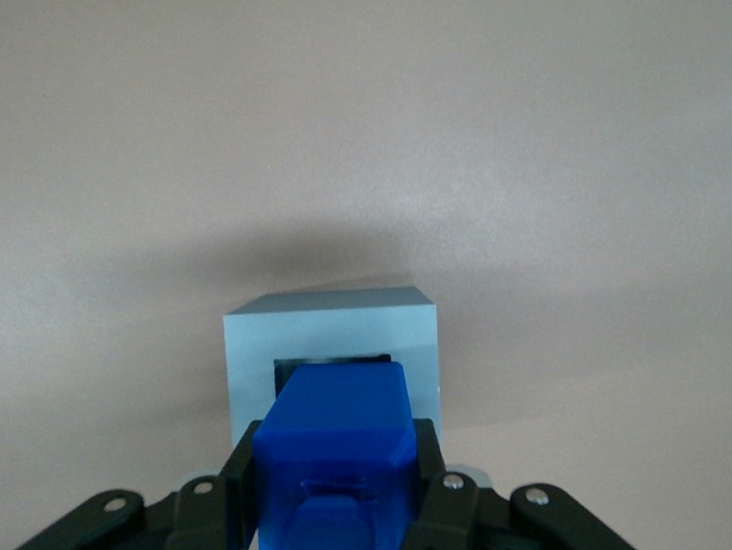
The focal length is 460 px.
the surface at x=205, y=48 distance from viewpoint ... 26 cm
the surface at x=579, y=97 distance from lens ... 27 cm
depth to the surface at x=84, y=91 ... 27 cm
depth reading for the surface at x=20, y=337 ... 28 cm
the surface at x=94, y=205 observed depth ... 27 cm
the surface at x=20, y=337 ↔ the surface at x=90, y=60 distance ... 17 cm
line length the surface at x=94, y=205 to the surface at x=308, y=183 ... 13 cm
